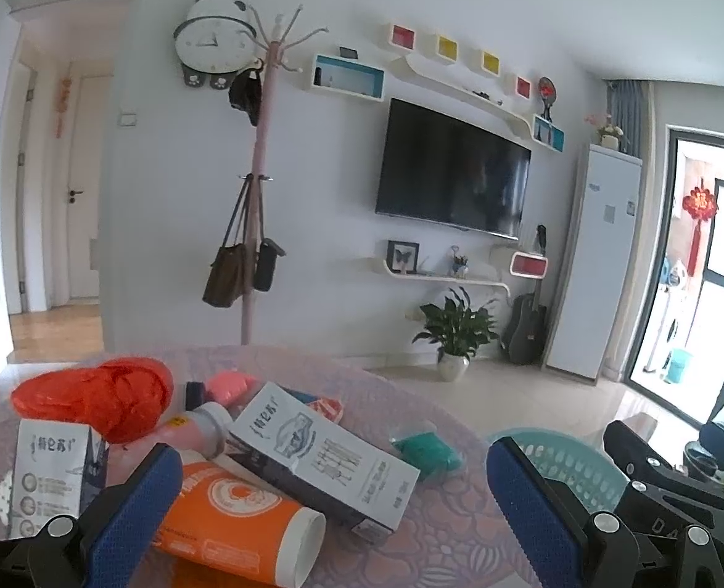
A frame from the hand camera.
Query: How far off is the small white carton at 50,477 from whoever took this picture? Roughly is fine.
Result: ~14 centimeters.
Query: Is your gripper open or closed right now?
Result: My gripper is open, with its jaws spread wide apart.
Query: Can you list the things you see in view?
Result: I see a table with boxes, an orange cup, a pink bottle, a red plastic bag and a teal basket, and behind it a coat rack with bags, a clock, a TV, shelves, a potted plant, a guitar and a tall white cabinet.
Query: Would you say the pink bottle at 207,425 sits under 60 centimeters away from the camera? Answer yes or no.
Result: Yes.
Query: Find the distance between the orange cup at 238,527 and the camera. Roughly is fine.
Result: ~17 centimeters.
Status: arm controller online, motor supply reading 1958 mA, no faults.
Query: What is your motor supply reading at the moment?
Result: The motor supply is reading 1958 mA.
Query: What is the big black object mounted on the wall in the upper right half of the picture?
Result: A flat-screen TV.
